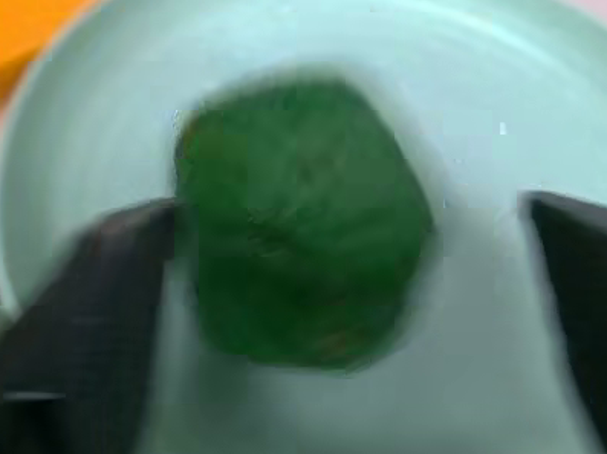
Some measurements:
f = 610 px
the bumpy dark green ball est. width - 4.4 cm.
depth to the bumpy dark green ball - 10.3 cm.
